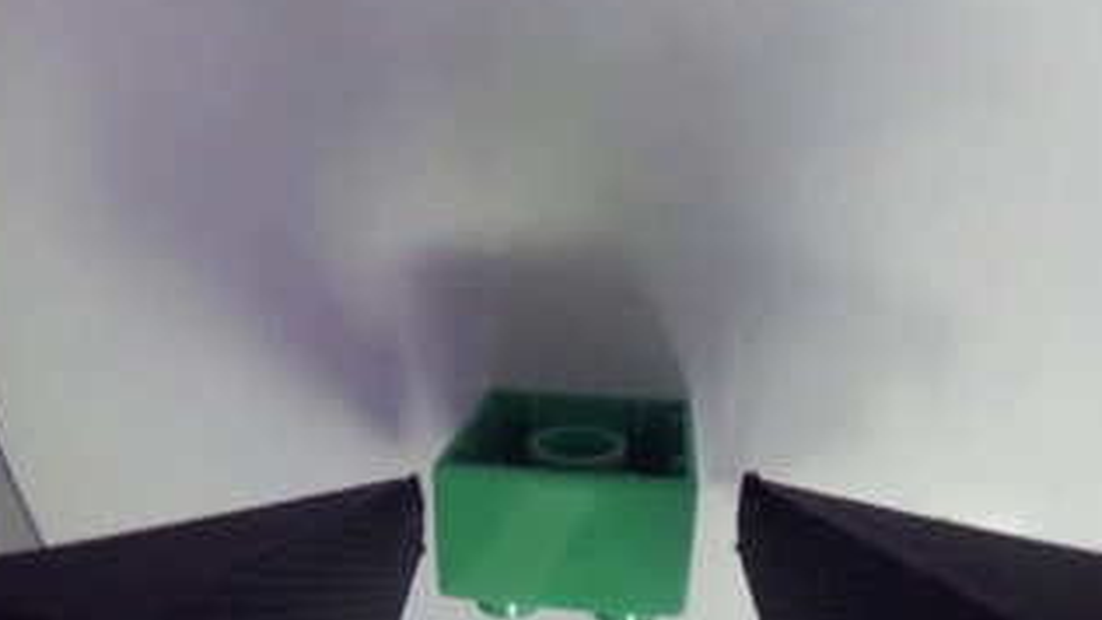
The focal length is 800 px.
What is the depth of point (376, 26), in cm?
11.4
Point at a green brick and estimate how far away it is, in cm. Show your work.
Position in the image: (564, 499)
Opposite edges: (431, 504), (693, 513)
Size in pixels = sqrt((693 - 431)^2 + (513 - 504)^2) = 262 px
Physical size ≈ 3.1 cm
Depth = focal length * physical size / size in pixels = 800 * 3.1 / 262 = 9.5 cm
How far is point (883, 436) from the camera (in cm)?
11.8
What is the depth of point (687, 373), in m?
0.12
